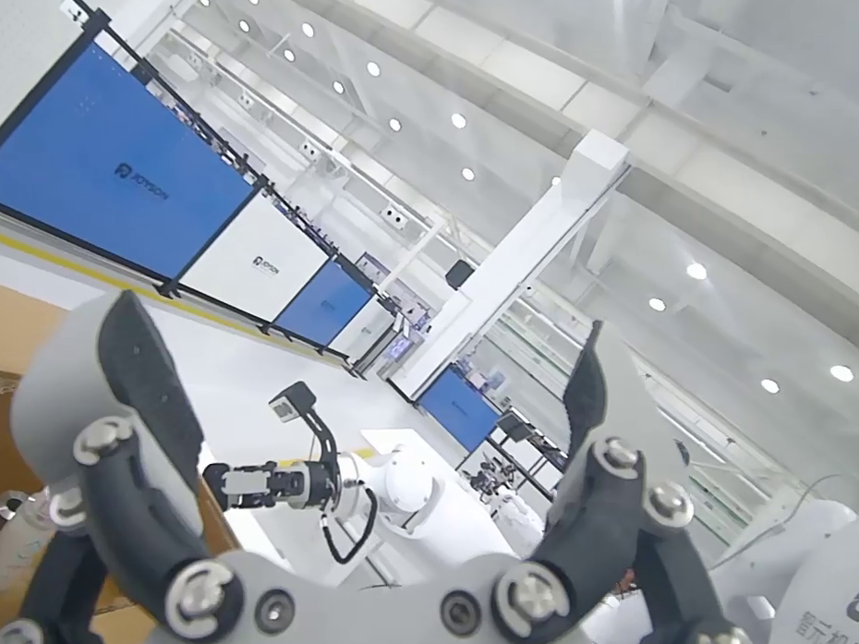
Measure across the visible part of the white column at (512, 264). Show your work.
Real size ≈ 502.5 cm
Opposite edges: (406, 393), (615, 141)
Apparent size = sqrt((615 - 406)^2 + (393 - 141)^2) = 327 px
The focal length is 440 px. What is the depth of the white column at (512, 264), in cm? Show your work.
Distance from the camera = focal length * real size / apparent size = 440 * 502.5 / 327 = 676.1 cm
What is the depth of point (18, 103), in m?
1.945
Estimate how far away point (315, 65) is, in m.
8.408
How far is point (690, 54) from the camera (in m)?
5.224
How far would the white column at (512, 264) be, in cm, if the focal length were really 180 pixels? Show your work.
Distance from the camera = focal length * real size / apparent size = 180 * 502.5 / 327 = 276.6 cm
